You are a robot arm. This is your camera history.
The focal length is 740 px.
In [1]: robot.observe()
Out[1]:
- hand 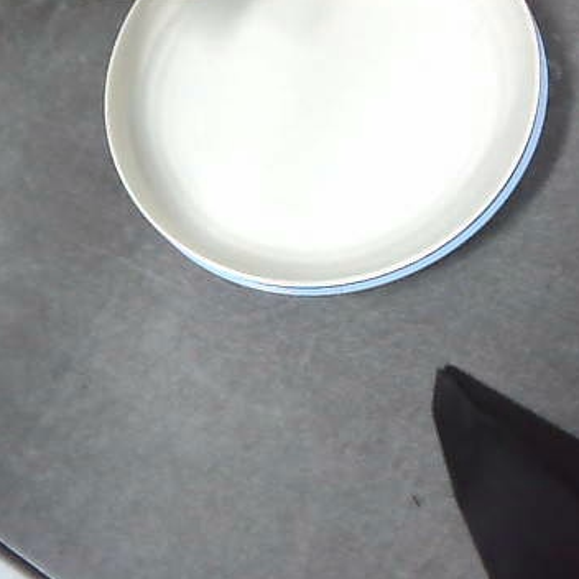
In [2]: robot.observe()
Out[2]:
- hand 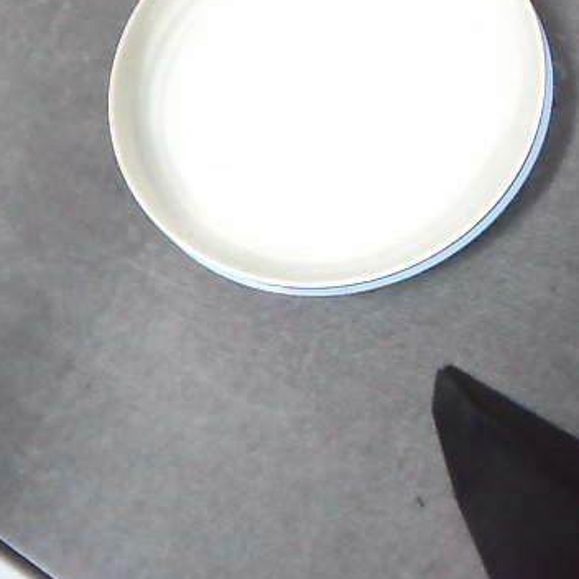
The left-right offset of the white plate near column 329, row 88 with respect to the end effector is 6.9 cm right.
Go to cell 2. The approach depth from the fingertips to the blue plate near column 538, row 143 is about 20.2 cm.
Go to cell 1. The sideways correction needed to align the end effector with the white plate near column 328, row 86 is 6.8 cm right.
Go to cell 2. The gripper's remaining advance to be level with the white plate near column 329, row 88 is 27.1 cm.
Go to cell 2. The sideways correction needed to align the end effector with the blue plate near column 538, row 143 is 14.6 cm right.
